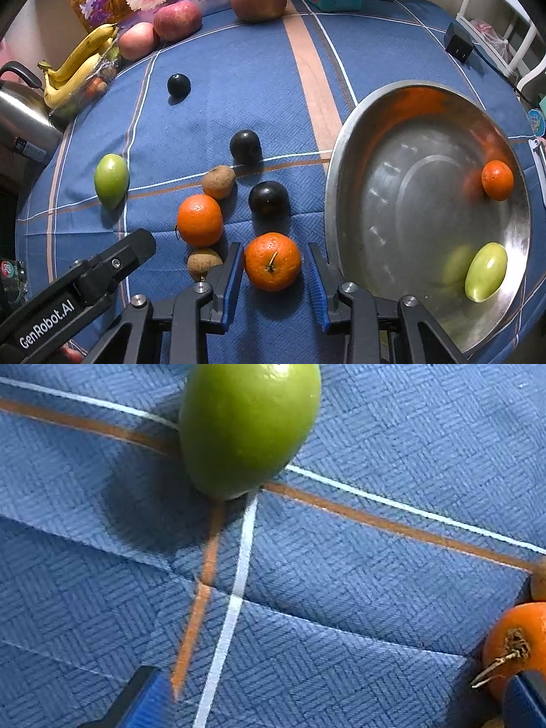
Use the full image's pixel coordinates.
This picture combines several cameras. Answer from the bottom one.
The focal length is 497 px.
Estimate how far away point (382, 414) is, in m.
0.166
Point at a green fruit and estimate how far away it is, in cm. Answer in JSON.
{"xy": [250, 405], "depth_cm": 12.0}
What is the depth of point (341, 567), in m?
0.151
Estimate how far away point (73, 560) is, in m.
0.128
